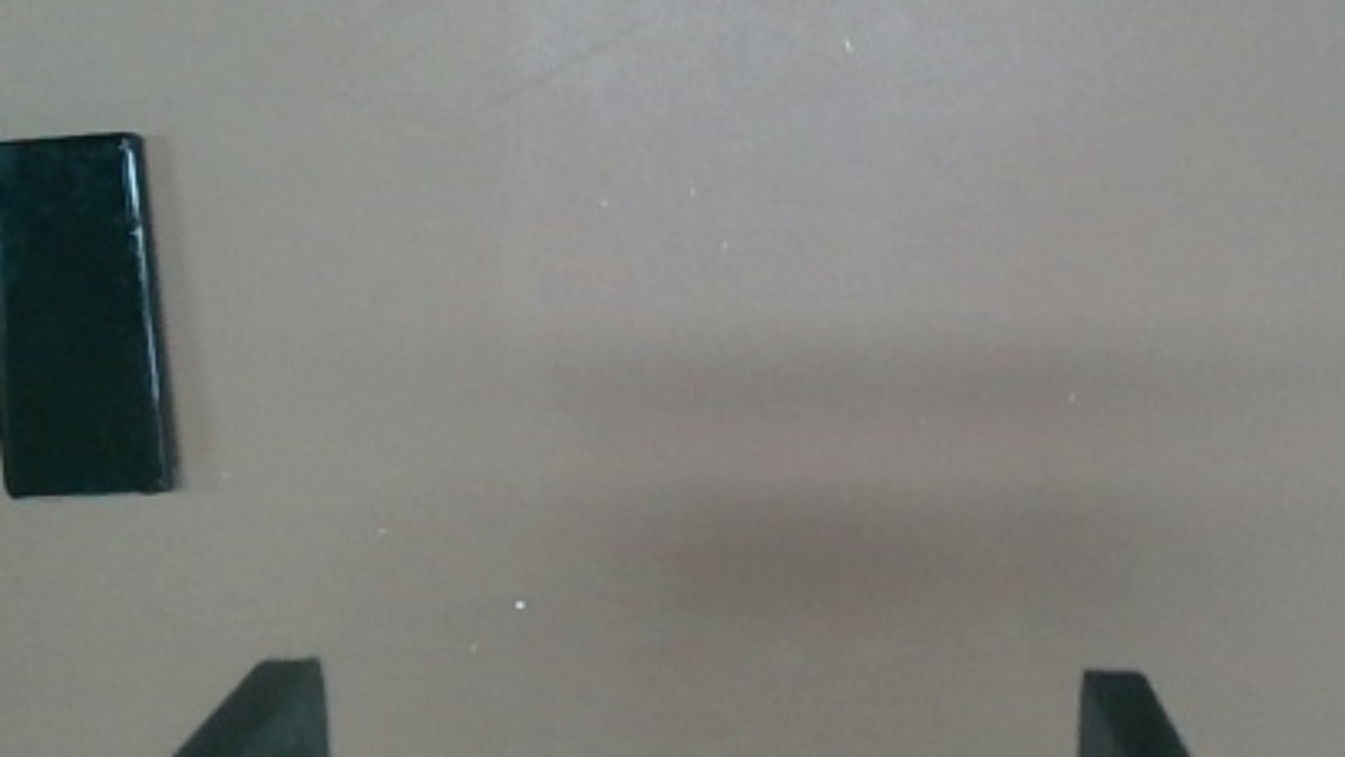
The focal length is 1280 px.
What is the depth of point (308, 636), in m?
0.570
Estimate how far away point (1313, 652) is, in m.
0.563
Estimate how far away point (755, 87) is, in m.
0.547
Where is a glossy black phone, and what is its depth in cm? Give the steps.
Pixel: (61, 203)
Edges: (56, 139), (91, 491)
Size in pixels = √((91 - 56)² + (491 - 139)²) = 354 px
Actual size ≈ 15.6 cm
Depth = focal length × actual size / size in pixels = 1280 × 15.6 / 354 = 56.4 cm
